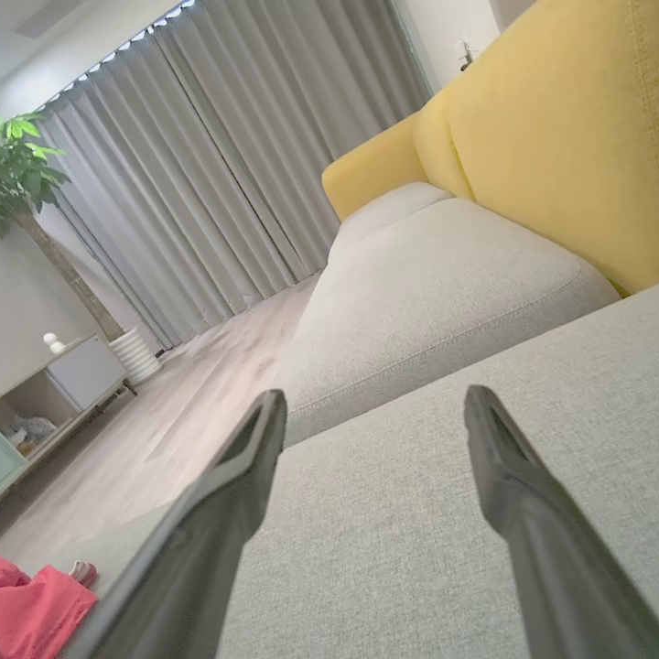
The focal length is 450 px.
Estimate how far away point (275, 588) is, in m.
0.29
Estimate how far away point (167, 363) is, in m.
3.44
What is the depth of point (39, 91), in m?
3.17
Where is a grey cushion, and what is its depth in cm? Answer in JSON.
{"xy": [448, 286], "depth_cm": 70.8}
